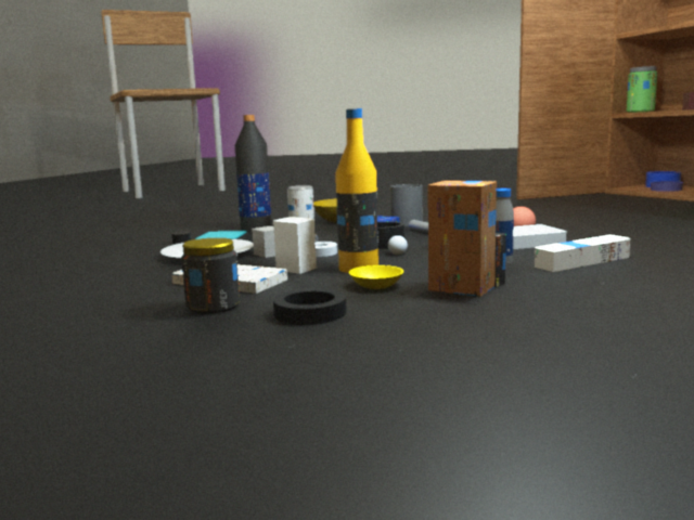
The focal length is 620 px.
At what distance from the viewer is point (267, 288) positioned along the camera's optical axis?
3.512 feet

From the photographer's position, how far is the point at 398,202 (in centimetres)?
165.8

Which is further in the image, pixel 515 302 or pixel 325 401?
pixel 515 302

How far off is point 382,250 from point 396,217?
305 millimetres

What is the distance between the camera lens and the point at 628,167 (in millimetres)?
2206

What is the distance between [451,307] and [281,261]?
0.39 meters

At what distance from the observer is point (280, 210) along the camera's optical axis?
81.46 inches

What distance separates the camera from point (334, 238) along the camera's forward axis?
1.52 meters

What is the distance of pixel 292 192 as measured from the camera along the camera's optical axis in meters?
1.56

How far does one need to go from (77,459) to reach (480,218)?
0.66 metres

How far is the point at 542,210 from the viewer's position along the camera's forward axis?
1.84 m

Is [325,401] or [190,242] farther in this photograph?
[190,242]

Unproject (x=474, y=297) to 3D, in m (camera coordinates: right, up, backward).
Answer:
(0.199, -0.059, -0.981)

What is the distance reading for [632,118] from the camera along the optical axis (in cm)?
217.4

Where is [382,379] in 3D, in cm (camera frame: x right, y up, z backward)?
(3.8, -13.1, -67.8)

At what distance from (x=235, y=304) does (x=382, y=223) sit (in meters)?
0.57

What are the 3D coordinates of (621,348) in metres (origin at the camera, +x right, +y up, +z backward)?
(0.324, -0.105, -0.753)

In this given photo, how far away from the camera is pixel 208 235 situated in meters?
1.61

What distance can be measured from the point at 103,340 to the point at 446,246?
53.6 cm

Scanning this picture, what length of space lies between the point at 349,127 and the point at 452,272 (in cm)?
33.6
